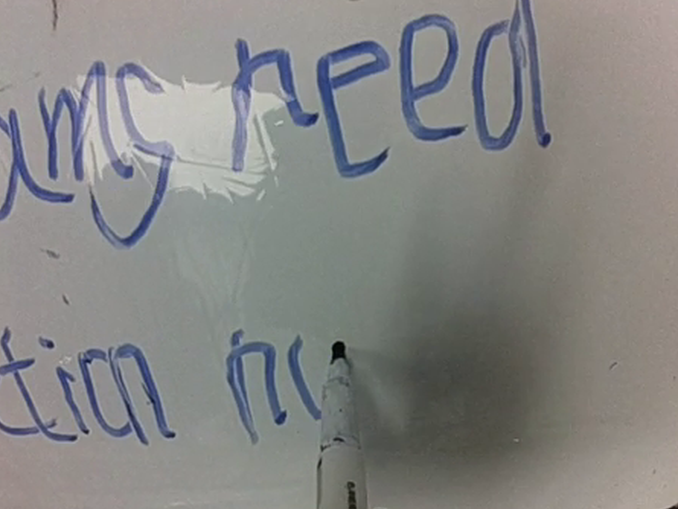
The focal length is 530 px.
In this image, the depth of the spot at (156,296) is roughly 5.1 in.
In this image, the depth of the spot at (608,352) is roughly 5.2 in.
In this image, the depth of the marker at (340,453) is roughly 4.1 in.
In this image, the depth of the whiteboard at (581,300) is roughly 5.0 in.
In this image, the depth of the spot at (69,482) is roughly 6.0 in.
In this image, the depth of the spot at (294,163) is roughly 4.7 in.
